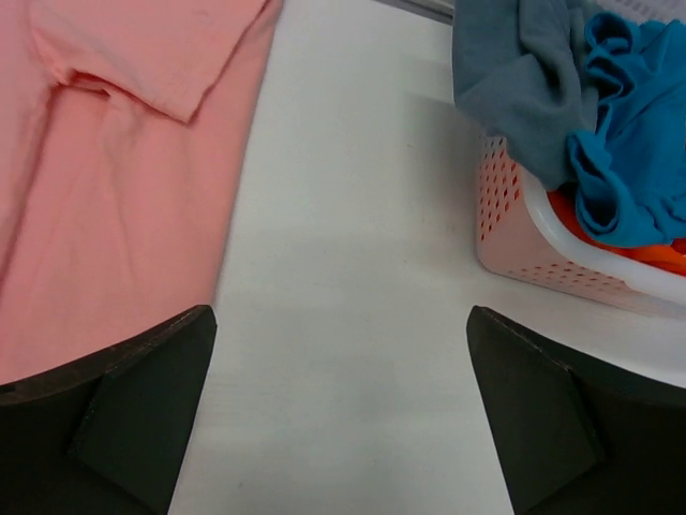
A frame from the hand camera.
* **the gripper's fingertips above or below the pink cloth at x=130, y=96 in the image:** below
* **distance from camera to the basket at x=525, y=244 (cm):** 25.0
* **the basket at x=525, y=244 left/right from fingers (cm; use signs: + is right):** 11.0
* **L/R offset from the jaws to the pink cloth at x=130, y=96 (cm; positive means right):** -13.6
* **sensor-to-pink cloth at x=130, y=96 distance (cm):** 27.0
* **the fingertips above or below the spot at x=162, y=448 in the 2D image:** above
